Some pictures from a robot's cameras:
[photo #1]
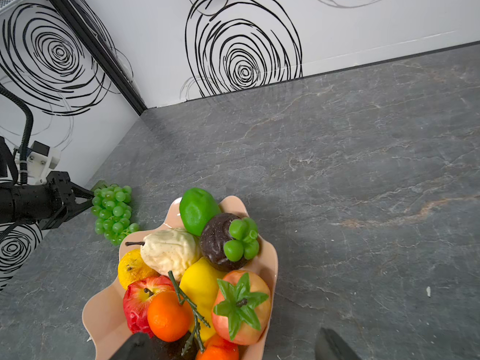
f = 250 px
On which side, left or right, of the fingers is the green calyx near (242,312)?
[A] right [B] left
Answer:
A
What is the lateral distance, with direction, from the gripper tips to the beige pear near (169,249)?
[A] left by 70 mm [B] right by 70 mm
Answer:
A
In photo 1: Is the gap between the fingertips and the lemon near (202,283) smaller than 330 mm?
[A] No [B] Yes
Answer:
B
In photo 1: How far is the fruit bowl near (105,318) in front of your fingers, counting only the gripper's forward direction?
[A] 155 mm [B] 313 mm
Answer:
A
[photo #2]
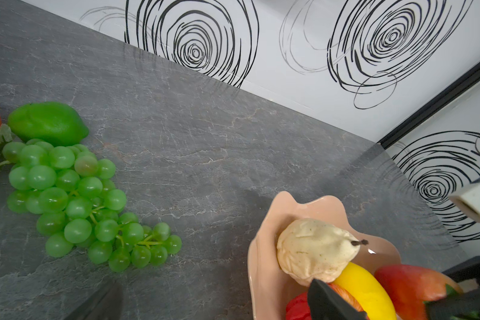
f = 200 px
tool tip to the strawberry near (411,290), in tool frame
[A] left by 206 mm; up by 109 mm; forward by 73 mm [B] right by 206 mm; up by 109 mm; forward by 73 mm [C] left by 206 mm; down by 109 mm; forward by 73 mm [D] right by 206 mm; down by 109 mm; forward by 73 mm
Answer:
D
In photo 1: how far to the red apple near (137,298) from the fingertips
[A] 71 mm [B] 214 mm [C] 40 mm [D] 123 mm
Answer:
B
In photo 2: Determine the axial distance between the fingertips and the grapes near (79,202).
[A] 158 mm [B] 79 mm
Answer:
B
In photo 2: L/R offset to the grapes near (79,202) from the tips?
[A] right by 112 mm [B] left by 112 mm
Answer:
B
